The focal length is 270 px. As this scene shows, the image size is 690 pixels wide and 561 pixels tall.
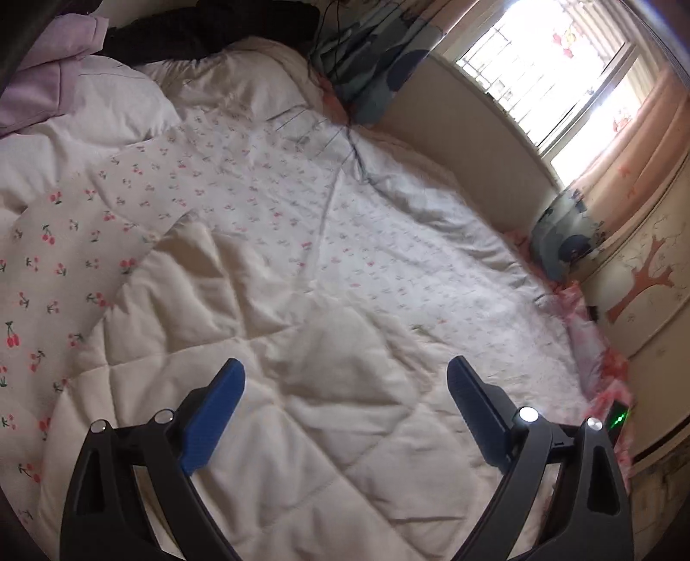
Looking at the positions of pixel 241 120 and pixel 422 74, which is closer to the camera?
pixel 241 120

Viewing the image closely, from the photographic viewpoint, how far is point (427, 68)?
64.0cm

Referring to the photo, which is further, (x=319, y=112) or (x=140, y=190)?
(x=319, y=112)

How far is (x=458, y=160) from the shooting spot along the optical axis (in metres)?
0.853

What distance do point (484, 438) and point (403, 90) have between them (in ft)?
3.226

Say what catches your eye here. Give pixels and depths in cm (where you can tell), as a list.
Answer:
- cherry-print cover (268, 203): 33.8 cm
- cream headboard (475, 143): 79.9 cm
- bright window (561, 78)

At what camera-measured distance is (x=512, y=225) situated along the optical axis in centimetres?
100.4

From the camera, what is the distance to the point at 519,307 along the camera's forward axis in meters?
0.648

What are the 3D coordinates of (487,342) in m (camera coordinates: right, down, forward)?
(0.259, 0.095, 0.428)

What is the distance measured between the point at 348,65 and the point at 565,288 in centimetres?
115.1

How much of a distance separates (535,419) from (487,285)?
2.065 ft

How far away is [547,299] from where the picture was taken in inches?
30.32

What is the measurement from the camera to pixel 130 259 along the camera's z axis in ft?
0.541

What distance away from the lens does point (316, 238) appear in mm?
355

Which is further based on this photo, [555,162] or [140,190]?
[555,162]

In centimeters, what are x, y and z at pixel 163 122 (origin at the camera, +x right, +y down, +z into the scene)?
(-25.6, -23.6, 25.0)

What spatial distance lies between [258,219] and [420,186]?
50.2 centimetres

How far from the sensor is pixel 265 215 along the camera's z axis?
12.53 inches
